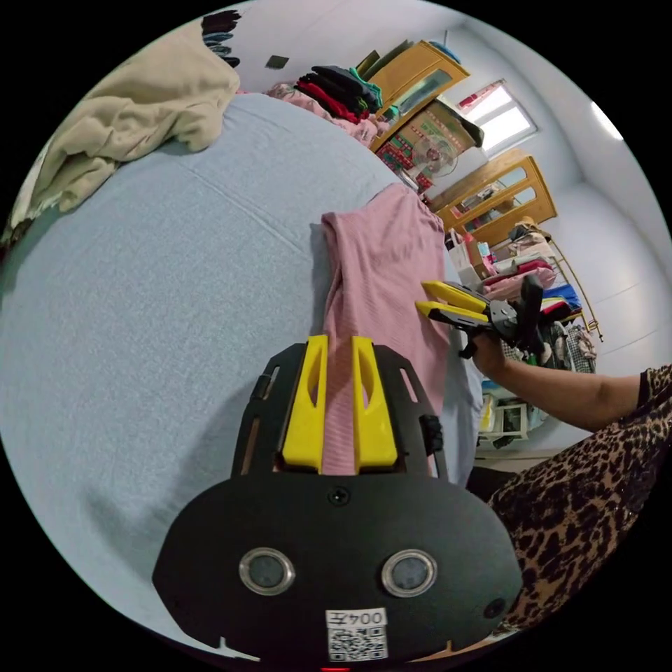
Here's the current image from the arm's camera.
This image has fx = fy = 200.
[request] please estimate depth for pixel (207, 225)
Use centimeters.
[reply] The distance from the camera to pixel (207, 225) is 17.2 cm.
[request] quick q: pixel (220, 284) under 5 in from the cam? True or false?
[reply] False
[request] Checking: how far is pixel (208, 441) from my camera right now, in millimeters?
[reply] The camera sees pixel (208, 441) at a depth of 135 mm.
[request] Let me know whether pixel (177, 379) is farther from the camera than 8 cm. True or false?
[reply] True
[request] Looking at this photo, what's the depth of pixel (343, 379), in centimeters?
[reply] Seen from the camera, pixel (343, 379) lies at a depth of 20.2 cm.
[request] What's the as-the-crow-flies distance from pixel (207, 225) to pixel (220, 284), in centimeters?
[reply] The distance separating pixel (207, 225) and pixel (220, 284) is roughly 8.2 cm.
